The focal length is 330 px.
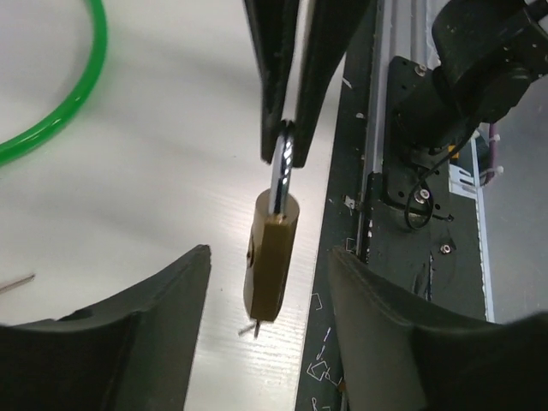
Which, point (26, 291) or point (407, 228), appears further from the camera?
point (407, 228)

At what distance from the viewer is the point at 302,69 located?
10.3 centimetres

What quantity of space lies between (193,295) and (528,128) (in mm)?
489

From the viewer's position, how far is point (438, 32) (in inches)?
10.58

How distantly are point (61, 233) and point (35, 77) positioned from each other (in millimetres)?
138

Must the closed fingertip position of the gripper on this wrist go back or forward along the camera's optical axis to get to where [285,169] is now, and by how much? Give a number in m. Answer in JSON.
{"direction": "back", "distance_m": 0.029}

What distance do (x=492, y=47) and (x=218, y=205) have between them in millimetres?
227

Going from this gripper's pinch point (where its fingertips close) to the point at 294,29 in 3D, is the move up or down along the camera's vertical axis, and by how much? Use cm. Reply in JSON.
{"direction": "up", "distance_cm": 7.1}

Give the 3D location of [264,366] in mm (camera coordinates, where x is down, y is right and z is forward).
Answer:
(109, -8, 232)

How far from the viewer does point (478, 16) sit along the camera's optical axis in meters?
0.238

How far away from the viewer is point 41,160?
9.55 inches

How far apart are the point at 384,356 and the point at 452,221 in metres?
0.292

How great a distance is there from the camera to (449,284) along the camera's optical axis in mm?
295

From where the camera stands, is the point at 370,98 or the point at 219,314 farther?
the point at 370,98

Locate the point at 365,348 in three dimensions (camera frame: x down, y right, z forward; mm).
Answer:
(37, 24, 90)

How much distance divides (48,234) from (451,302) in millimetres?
323

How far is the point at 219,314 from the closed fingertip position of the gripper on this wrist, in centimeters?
10.9

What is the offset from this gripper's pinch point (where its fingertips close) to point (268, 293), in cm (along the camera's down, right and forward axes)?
(1.1, 0.1, -3.0)

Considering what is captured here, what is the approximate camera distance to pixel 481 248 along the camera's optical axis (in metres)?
0.322

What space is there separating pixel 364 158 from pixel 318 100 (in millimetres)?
257

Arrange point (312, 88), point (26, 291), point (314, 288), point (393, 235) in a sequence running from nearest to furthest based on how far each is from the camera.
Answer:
point (312, 88) → point (26, 291) → point (314, 288) → point (393, 235)

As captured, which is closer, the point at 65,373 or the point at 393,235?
the point at 65,373

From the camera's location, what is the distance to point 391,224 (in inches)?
12.03

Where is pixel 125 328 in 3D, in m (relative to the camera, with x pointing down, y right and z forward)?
(0.023, -0.029, 0.064)

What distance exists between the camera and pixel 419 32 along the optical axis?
44.1cm

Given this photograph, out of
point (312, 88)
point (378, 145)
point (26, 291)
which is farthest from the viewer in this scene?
point (378, 145)

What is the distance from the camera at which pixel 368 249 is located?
29.0cm
